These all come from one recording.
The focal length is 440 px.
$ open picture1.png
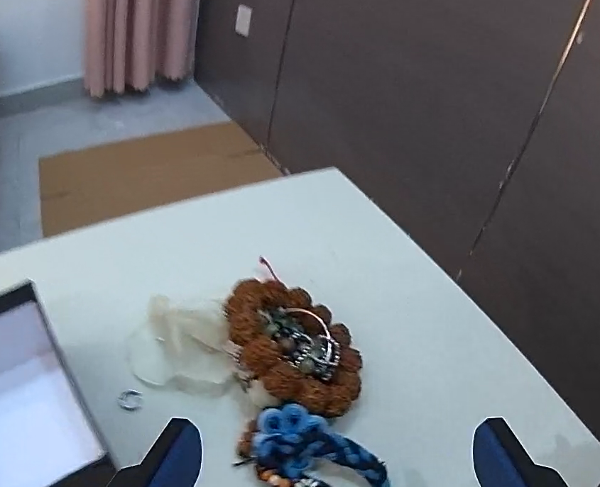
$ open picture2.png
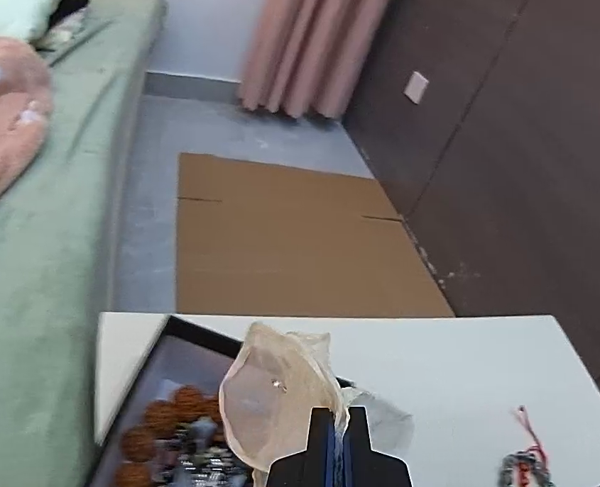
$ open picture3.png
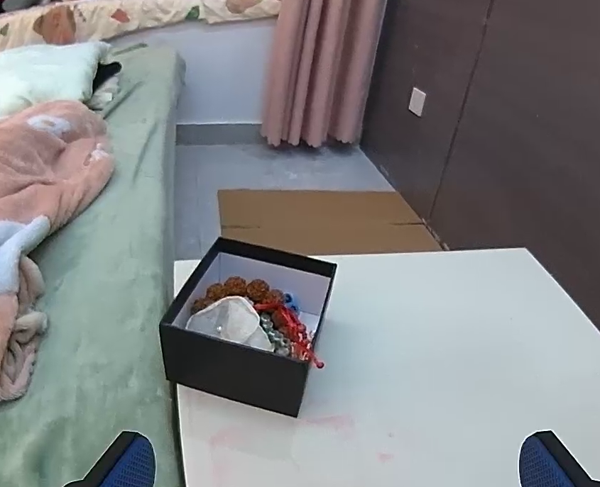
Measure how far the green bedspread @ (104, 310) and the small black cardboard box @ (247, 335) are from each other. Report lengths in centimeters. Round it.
Around 16 cm

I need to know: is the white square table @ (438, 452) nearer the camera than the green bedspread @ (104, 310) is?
Yep

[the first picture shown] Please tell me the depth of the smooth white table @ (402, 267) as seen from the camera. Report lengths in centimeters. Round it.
Around 34 cm

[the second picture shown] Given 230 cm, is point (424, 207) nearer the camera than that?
Yep

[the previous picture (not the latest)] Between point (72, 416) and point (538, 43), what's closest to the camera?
Point (72, 416)

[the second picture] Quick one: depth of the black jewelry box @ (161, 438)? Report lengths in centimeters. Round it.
Around 19 cm

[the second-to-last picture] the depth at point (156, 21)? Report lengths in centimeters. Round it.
Around 101 cm

